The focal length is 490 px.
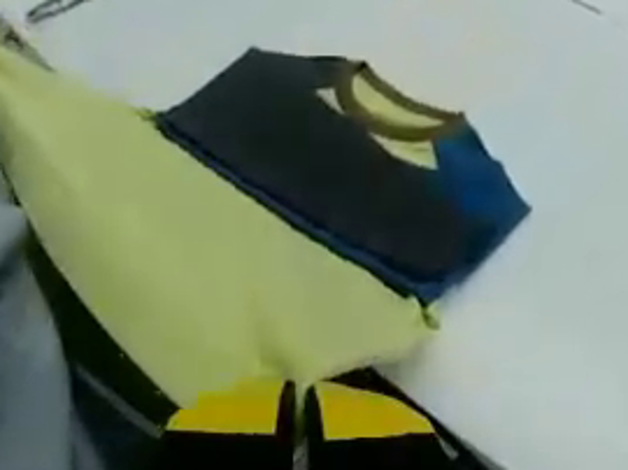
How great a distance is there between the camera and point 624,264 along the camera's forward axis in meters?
0.352

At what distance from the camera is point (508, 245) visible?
0.373 m

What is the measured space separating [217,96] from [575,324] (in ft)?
1.290

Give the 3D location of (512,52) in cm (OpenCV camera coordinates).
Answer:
(23.0, -20.2, 50.2)

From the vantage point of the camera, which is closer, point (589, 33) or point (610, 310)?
point (610, 310)

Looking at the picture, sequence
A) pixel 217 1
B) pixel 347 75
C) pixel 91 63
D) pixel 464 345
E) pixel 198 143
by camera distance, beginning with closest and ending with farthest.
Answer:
pixel 464 345
pixel 198 143
pixel 347 75
pixel 91 63
pixel 217 1

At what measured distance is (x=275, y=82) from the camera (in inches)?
19.24

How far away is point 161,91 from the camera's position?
497 mm

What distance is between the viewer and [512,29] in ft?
1.722

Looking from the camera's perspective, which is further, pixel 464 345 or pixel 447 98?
pixel 447 98

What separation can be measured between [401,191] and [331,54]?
20.2cm

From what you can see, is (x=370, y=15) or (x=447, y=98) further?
(x=370, y=15)

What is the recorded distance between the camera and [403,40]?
0.521 meters

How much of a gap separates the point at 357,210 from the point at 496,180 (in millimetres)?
125

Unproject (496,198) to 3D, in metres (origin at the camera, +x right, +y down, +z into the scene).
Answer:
(0.153, -0.027, 0.392)

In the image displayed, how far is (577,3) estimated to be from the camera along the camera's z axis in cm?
55.7

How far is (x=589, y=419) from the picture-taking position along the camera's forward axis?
0.291 meters

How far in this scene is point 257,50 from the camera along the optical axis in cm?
52.1

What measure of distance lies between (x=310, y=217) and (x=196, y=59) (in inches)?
10.27

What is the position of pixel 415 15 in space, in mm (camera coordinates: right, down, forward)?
(125, -264, 546)

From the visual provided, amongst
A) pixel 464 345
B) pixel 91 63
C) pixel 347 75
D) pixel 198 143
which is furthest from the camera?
pixel 91 63

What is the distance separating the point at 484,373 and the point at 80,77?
53.0 cm

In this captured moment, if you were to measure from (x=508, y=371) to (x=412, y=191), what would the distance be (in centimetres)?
16.7
